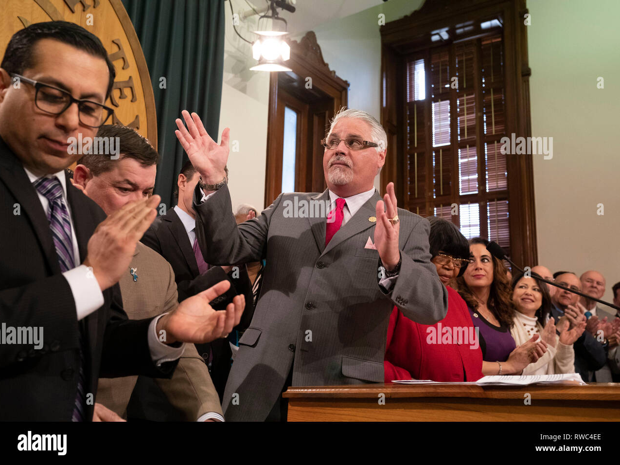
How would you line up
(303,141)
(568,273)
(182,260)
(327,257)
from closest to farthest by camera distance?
1. (327,257)
2. (182,260)
3. (568,273)
4. (303,141)

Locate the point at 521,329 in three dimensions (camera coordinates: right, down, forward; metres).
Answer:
(1.26, 0.57, 3.24)

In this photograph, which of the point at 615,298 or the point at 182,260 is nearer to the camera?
the point at 182,260

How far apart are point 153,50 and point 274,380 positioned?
96.0 inches

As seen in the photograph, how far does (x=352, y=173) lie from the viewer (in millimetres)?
2006

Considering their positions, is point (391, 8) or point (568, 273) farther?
point (391, 8)

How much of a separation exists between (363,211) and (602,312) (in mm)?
3713

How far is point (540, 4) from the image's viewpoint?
607cm

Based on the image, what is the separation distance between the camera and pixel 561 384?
142 cm

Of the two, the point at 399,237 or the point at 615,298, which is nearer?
the point at 399,237

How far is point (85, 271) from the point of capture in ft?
2.94

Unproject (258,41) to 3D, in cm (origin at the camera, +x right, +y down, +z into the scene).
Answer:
(-38, -143, 407)

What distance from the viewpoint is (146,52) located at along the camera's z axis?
3.34 metres

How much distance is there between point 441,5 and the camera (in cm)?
635

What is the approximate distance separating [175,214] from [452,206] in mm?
4119

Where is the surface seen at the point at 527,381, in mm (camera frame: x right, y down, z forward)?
(541, 370, 1357)

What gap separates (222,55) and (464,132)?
11.4 feet

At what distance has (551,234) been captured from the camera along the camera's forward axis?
5.67 m

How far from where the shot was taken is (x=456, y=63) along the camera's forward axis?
6.54m

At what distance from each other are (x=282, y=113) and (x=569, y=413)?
13.8ft

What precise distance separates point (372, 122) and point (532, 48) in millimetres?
4804

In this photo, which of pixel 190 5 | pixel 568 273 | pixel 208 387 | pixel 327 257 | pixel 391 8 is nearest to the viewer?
pixel 208 387

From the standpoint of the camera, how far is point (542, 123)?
5894 millimetres
